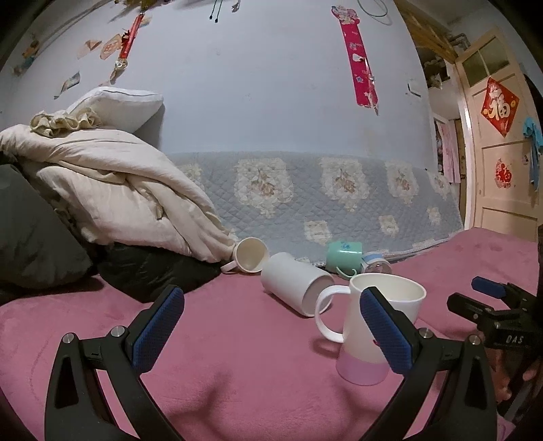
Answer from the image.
| the surface at [270, 279] depth (from camera) (cm) | 34.9 |
| distance camera to the surface at [290, 351] (cm) | 21.5 |
| relative depth the surface at [213, 306] wrt the surface at [204, 394] (cm) | 18.3 |
| the surface at [377, 325] observed depth (cm) | 8.3 |
